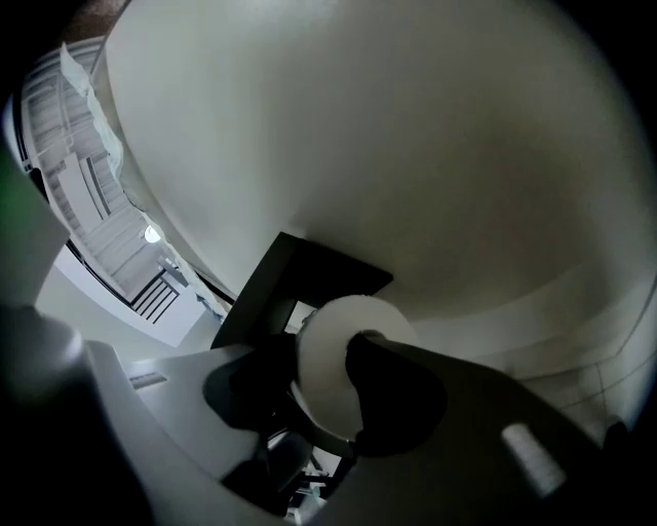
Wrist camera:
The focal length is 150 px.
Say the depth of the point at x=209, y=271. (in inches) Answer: 20.0
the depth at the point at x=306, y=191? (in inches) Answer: 3.4
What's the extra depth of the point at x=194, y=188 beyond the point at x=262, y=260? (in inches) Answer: 1.1
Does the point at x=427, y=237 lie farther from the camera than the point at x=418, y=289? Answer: Nope.
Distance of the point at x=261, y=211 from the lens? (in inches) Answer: 4.6
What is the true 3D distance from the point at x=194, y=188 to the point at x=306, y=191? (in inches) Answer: 5.6
